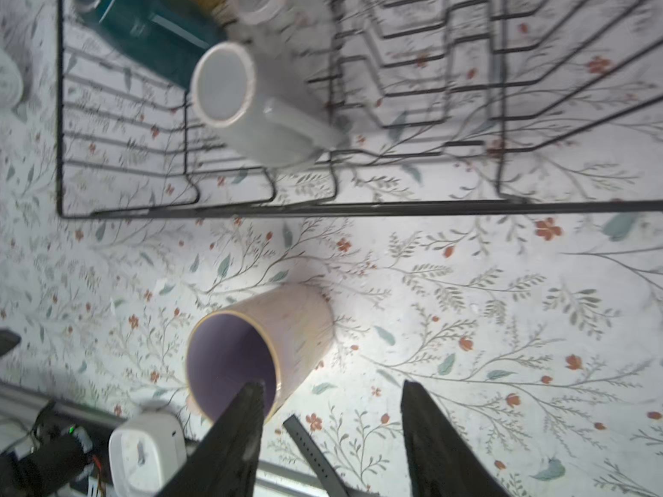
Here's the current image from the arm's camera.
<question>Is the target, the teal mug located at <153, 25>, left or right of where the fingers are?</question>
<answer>Left.</answer>
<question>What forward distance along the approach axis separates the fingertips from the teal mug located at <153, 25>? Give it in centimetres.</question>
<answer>Something like 23.3 centimetres.</answer>
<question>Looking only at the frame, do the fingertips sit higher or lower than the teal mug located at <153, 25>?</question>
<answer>The fingertips are lower in the frame.</answer>
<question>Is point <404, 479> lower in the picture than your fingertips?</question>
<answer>Yes.</answer>
